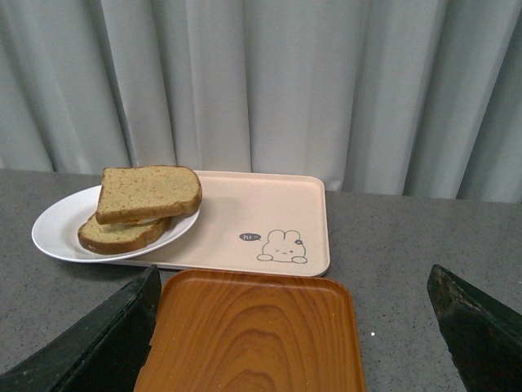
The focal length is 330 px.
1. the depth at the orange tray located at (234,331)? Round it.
~35 centimetres.
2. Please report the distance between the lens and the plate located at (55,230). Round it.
~46 centimetres.
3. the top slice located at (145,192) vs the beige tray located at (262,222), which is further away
The beige tray.
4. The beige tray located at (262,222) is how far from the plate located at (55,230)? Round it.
~30 centimetres.
